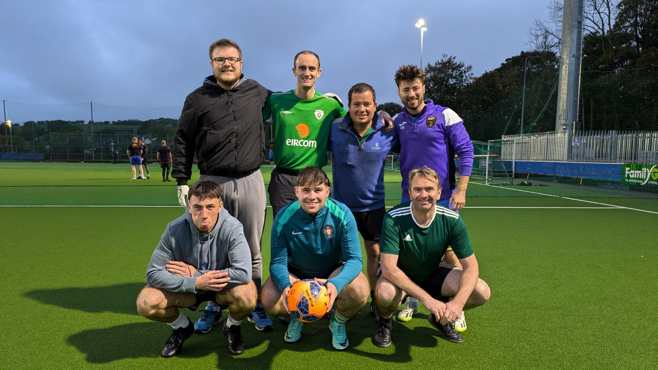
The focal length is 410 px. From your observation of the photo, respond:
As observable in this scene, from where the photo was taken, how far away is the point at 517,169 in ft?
70.5

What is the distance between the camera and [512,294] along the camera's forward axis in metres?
3.89

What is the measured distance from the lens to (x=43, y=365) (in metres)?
2.60

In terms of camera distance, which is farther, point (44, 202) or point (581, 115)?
point (581, 115)

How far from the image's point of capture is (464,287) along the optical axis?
2875mm

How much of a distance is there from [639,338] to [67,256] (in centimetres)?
595

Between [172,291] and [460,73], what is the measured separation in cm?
4574

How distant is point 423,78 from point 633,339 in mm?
2519

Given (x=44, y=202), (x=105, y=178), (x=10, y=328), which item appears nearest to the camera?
(x=10, y=328)

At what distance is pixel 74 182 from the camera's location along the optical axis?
16.5m

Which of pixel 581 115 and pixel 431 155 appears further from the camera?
pixel 581 115

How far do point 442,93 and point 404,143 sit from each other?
4263 centimetres

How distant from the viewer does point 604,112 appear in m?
22.0

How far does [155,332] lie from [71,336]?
1.90 feet

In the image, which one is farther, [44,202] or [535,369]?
[44,202]

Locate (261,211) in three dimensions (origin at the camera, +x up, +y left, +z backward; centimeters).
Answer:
(-23, 60, -360)

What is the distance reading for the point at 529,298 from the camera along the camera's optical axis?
12.4 ft

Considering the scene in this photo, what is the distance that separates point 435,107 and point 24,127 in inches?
2074

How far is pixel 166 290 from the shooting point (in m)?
2.85

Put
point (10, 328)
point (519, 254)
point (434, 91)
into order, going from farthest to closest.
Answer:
point (434, 91) > point (519, 254) > point (10, 328)

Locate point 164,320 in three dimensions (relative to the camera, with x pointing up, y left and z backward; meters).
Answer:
(-0.95, 1.15, -2.87)

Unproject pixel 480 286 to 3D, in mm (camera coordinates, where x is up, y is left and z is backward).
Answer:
(-733, -1095, -2965)

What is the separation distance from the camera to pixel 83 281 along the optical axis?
4.21 metres
